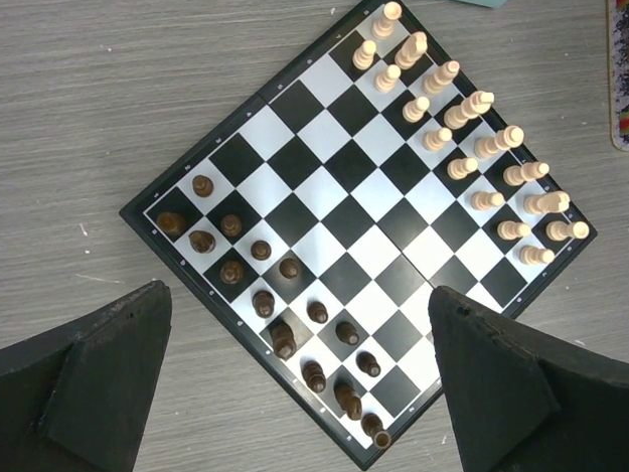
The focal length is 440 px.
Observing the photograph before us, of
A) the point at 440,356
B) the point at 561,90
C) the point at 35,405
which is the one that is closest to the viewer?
the point at 35,405

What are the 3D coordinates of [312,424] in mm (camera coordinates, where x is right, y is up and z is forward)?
(-2, -155, 356)

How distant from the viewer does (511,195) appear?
1.201ft

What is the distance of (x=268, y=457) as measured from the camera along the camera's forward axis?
0.349 meters

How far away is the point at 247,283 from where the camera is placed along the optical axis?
0.334 meters

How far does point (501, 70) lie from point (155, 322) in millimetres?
374

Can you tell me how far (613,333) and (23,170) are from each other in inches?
20.43

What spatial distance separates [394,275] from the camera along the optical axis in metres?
0.350

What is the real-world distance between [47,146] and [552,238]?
0.415 metres

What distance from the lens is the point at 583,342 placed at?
390 mm

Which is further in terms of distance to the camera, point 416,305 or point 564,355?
point 416,305

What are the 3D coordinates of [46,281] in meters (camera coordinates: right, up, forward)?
(-0.207, -0.035, 0.330)

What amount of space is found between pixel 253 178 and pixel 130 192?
98mm

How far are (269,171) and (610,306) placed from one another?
328 mm

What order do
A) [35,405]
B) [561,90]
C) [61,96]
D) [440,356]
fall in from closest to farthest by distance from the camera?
[35,405] < [440,356] < [61,96] < [561,90]

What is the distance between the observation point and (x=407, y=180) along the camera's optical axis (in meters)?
0.354

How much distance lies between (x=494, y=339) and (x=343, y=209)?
25.4 cm

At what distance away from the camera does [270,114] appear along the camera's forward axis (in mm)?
341

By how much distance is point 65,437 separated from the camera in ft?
0.268

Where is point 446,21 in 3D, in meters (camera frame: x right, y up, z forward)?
(0.114, 0.186, 0.380)

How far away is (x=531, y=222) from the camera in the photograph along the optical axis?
0.368m

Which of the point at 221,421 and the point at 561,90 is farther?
the point at 561,90

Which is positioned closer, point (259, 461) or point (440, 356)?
point (440, 356)
